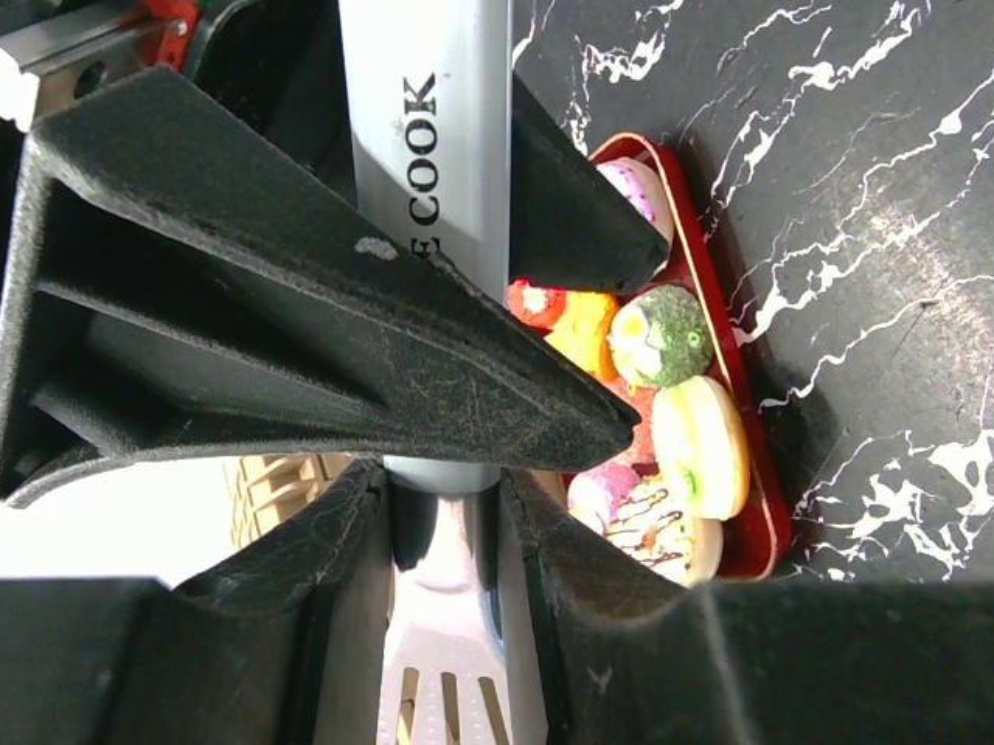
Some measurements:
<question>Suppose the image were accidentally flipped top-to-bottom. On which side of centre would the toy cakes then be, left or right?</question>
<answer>right</answer>
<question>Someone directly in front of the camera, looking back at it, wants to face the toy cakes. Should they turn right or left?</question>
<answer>left</answer>
